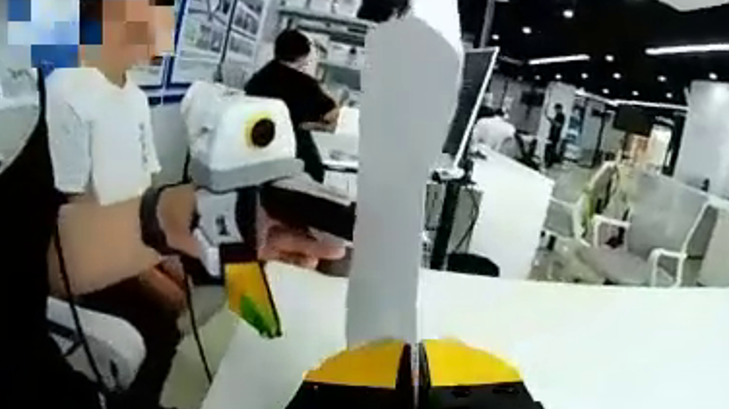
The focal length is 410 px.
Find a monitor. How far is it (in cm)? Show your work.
Pixel: (477, 64)
Edges: (453, 165), (482, 48)
Apparent size = √((482 - 453)² + (165 - 48)²) = 121 px
Real size ≈ 24.1 cm
Distance from the camera = focal length · real size / apparent size = 410 · 24.1 / 121 = 81.7 cm
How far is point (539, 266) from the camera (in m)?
2.695
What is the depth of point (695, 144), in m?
5.320
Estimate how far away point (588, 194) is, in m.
2.385
